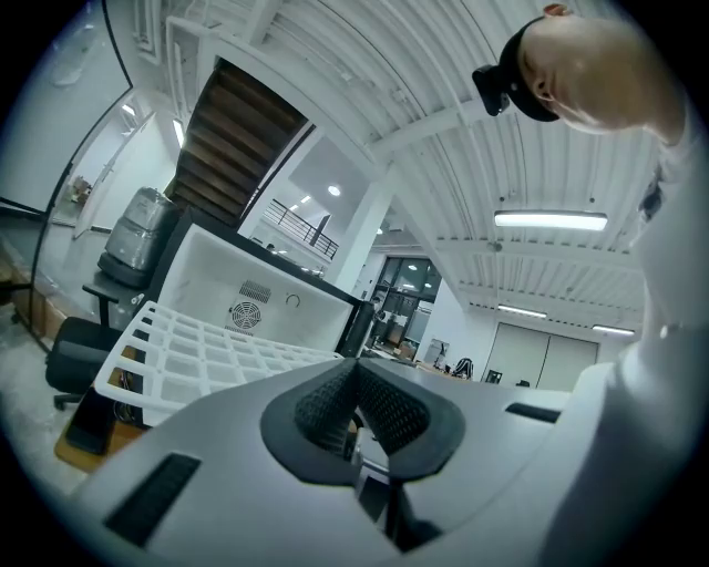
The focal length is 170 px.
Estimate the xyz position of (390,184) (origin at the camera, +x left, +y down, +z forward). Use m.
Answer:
(-0.394, -1.071, 1.673)

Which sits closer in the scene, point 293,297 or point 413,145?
point 293,297

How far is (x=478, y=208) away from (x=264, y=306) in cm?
234.0

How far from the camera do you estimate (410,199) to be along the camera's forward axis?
1.973 metres

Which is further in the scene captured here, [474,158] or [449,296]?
[449,296]

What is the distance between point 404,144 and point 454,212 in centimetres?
116.0

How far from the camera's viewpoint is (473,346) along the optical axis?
14.633 ft

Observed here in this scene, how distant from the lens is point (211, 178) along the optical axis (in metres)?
1.590

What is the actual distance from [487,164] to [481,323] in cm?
506.1

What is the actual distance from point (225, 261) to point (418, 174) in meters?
2.044

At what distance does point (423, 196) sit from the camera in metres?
1.943

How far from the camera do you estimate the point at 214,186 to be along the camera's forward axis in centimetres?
166.6

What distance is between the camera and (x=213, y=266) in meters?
0.346

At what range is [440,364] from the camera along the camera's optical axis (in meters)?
2.978

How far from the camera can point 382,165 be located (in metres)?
1.583

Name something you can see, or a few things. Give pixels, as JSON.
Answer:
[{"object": "shelf", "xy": [211, 356]}]

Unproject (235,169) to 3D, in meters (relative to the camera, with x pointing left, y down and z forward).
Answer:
(1.519, -1.425, 1.632)

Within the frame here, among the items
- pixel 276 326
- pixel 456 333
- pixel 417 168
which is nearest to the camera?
pixel 276 326
